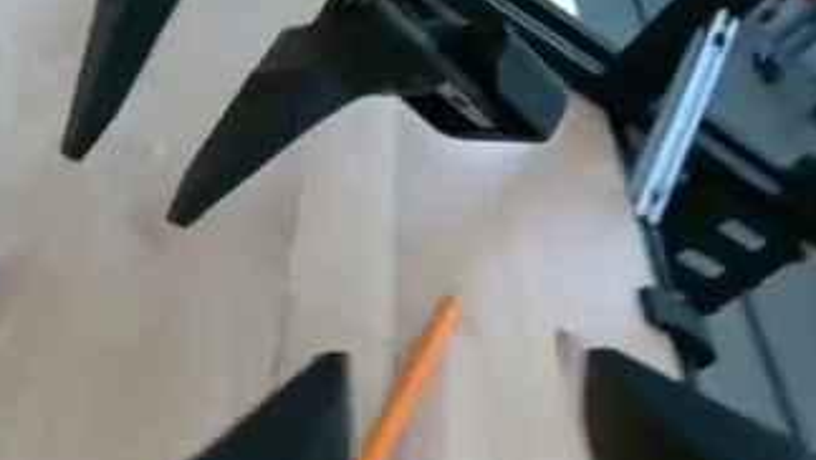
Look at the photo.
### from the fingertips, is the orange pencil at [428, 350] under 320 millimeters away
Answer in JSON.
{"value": true}

